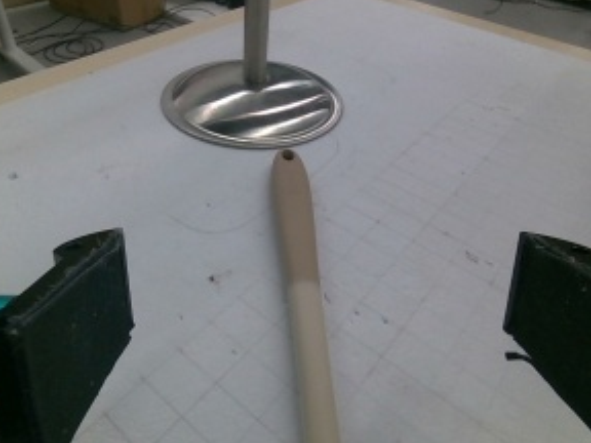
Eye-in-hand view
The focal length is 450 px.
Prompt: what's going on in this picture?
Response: a gripper's two dark fingers are open over a marked white table, with a long two-tone handle between them and a shiny round metal base with a pole behind it.

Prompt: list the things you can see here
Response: two-tone handle, round metal base with a pole, dark gripper fingers, white table, cables, cardboard box

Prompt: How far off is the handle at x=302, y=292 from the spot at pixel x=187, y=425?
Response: roughly 7.5 centimeters

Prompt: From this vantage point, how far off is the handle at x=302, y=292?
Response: Around 20.9 centimeters.

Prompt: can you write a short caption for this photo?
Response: a beige and cream handle lies between two dark gripper fingers on a white table.

